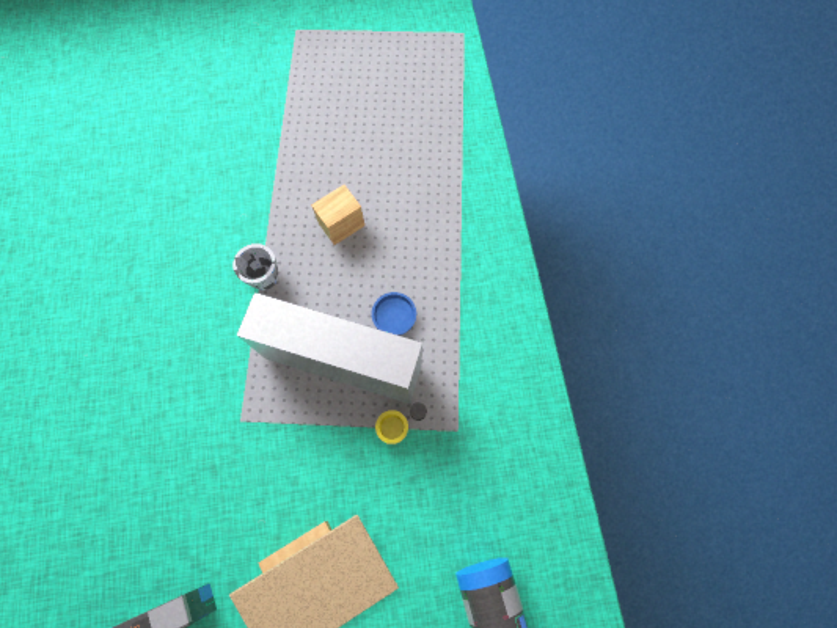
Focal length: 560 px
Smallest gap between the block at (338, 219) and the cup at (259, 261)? 7.4 centimetres
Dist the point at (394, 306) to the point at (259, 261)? 18.8 centimetres
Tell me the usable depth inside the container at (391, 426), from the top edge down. 1.6 centimetres
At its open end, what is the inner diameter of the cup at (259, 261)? 4.4 centimetres
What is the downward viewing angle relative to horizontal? 73 degrees
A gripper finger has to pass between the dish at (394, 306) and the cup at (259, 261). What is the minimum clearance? 13.0 centimetres
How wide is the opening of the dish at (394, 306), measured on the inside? 5.1 centimetres
